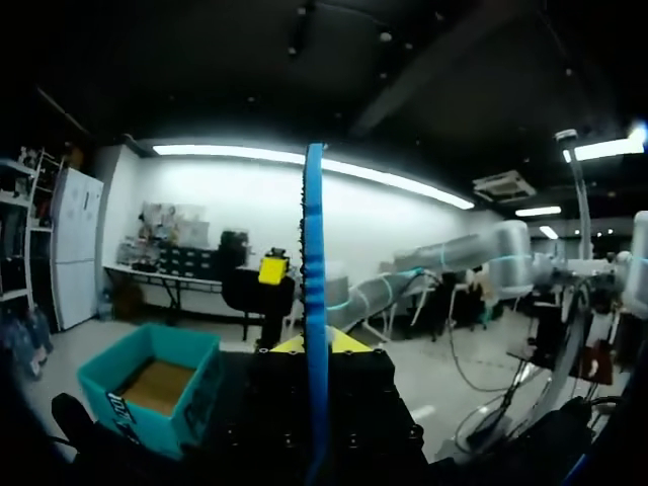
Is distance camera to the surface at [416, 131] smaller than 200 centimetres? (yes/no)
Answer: no
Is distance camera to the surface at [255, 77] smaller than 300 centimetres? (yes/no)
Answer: yes
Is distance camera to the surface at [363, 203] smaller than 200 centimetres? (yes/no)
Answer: no
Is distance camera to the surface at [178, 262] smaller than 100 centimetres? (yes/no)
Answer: no
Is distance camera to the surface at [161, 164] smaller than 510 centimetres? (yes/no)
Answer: yes
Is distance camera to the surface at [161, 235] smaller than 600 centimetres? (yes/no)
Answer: yes
